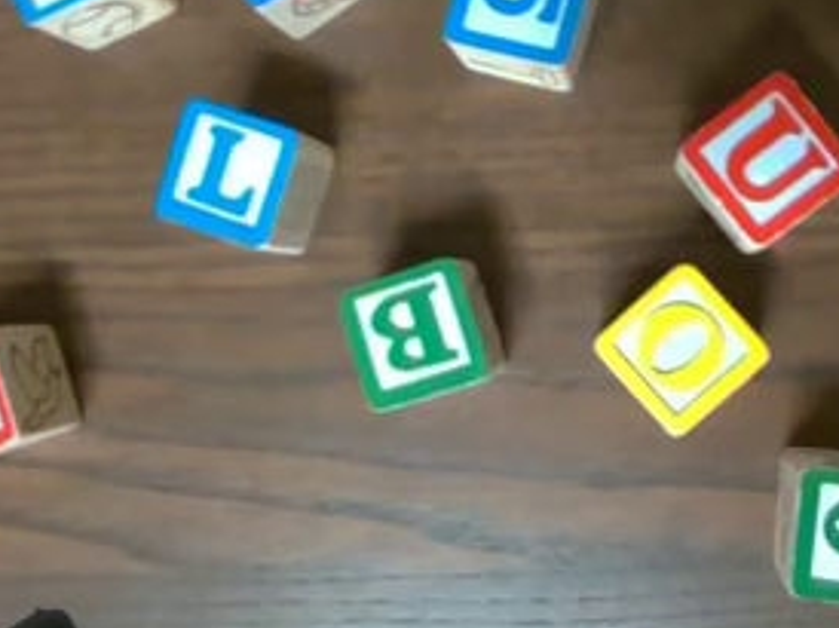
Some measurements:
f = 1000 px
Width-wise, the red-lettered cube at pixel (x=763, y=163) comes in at 32 mm.
